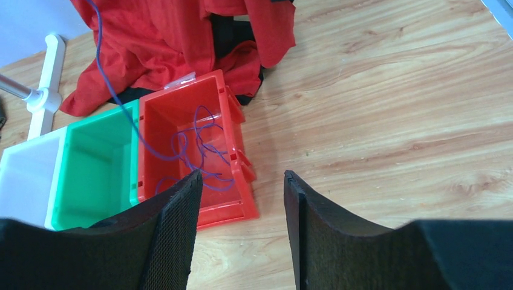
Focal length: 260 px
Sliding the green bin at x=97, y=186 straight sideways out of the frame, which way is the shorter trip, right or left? Left.
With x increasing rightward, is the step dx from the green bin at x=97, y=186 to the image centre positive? Yes.
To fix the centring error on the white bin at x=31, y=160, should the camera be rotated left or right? Left.
